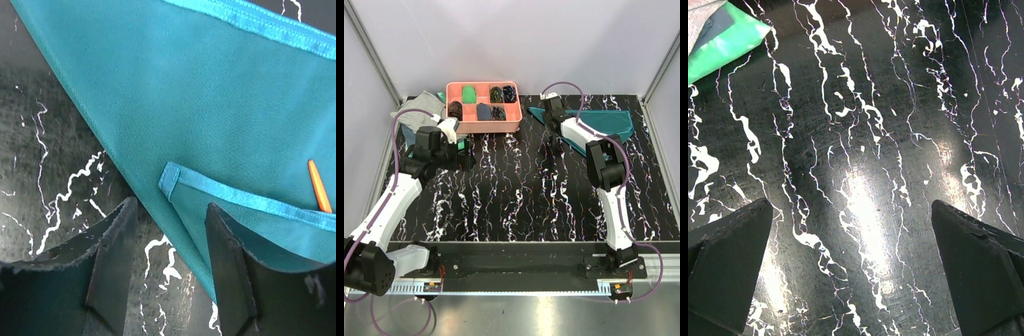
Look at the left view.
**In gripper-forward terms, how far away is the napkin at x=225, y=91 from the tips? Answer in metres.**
About 0.068 m, forward only.

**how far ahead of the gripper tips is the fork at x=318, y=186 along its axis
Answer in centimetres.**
3.8 cm in the pointing direction.

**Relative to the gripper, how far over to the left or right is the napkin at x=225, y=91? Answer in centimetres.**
Approximately 3.6 cm to the right.

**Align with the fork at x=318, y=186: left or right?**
Right, judging by the image.

